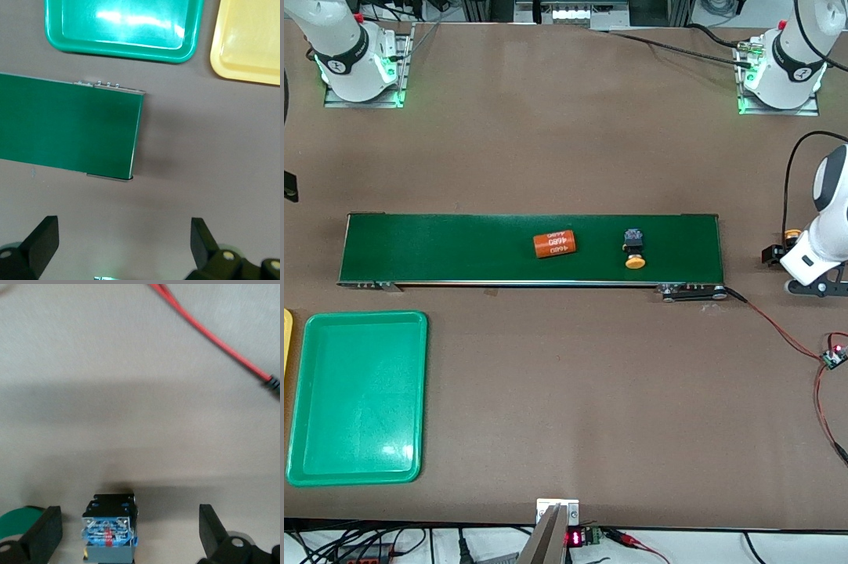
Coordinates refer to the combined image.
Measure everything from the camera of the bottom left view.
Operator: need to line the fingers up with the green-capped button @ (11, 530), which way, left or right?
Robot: Left, no doubt.
